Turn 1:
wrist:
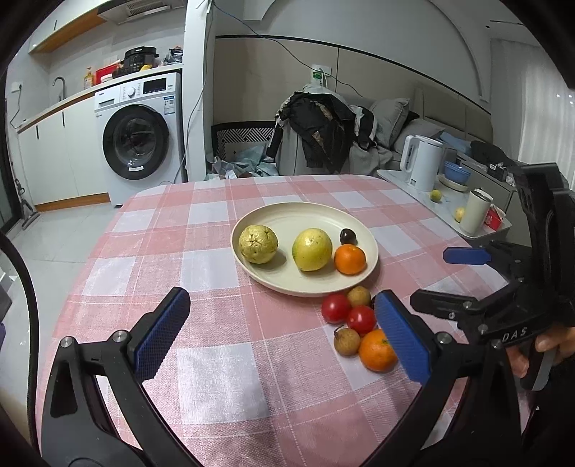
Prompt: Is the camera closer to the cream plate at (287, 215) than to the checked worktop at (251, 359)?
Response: no

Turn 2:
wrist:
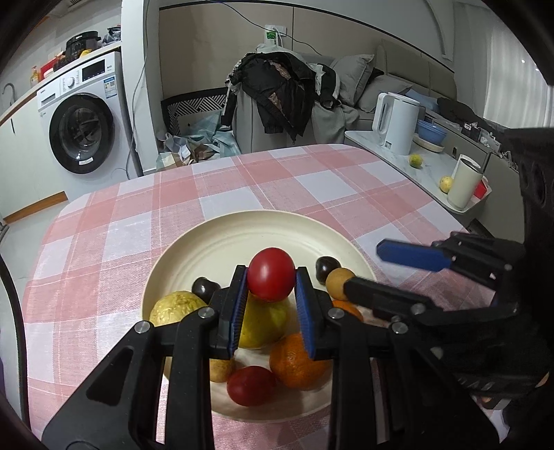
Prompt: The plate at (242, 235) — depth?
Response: approx. 22.2 cm

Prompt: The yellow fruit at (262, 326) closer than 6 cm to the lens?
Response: no

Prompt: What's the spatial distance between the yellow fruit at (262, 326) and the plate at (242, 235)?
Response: approx. 11.6 cm

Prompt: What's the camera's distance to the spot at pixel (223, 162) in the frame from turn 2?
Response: approx. 37.3 cm

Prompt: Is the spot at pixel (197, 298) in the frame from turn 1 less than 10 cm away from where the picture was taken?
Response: no

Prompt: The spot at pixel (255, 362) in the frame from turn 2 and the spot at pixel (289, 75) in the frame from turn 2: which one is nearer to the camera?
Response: the spot at pixel (255, 362) in the frame from turn 2

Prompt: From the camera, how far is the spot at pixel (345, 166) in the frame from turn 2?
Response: approx. 37.6 cm

